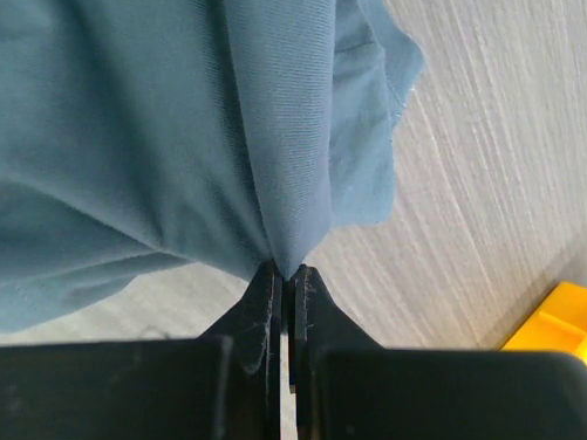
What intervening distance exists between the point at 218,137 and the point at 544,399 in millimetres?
138

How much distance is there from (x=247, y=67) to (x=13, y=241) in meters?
0.094

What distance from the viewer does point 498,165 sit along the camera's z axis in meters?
0.306

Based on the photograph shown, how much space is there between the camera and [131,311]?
0.195 meters

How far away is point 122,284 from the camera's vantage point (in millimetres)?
187

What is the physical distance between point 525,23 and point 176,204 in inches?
9.63

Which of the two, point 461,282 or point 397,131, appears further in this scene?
point 461,282

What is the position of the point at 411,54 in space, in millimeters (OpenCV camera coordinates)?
(57, -80, 220)

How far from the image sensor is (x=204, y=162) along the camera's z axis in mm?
159

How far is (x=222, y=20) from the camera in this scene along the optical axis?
14.5 centimetres

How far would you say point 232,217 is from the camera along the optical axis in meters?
0.165

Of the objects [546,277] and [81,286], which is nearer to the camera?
[81,286]

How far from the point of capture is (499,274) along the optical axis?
13.73 inches

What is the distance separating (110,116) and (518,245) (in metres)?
0.312

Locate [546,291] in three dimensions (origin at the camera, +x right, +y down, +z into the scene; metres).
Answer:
(0.225, 0.064, 0.401)

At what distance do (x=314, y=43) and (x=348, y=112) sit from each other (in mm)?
62

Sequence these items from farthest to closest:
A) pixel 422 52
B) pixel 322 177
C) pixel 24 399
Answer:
pixel 422 52
pixel 322 177
pixel 24 399

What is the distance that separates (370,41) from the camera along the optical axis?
0.191 metres

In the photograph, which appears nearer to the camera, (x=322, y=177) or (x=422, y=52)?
(x=322, y=177)

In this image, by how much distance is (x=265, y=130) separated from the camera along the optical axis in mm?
142

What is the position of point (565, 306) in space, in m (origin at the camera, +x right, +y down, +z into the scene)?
(0.230, 0.073, 0.381)

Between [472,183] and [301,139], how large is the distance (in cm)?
19.0

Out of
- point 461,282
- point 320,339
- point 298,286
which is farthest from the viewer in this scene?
point 461,282
